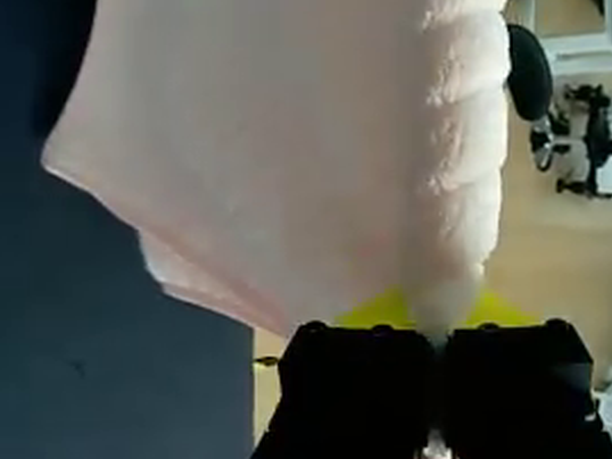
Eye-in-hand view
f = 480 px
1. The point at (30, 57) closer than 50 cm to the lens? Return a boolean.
true
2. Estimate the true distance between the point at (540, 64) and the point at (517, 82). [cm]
8.5
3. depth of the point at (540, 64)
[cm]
109.6
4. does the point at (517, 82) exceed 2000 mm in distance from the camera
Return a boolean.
false
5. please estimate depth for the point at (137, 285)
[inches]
17.2
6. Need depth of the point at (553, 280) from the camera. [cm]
240.2
